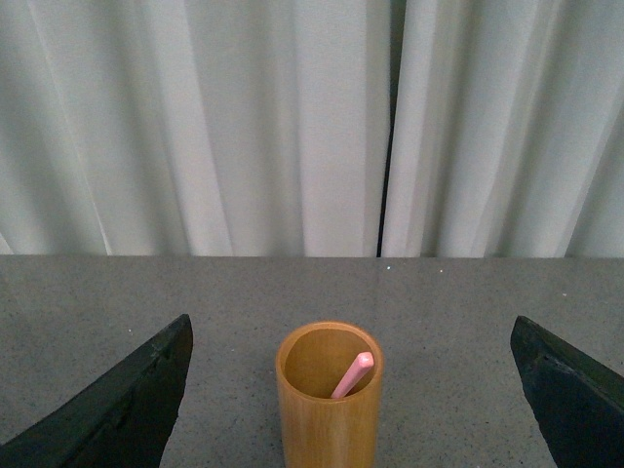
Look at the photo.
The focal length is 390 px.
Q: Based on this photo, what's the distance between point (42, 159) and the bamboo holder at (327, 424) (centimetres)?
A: It comes to 62.1 centimetres.
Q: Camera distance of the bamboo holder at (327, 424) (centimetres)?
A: It's 26.3 centimetres away.
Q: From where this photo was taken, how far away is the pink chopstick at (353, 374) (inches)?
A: Close to 8.2 inches.
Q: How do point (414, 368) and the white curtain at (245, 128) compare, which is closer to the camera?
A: Point (414, 368) is the nearer one.
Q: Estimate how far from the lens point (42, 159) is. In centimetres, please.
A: Depth: 61.7 centimetres.
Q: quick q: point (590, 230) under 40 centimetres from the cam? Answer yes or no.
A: no
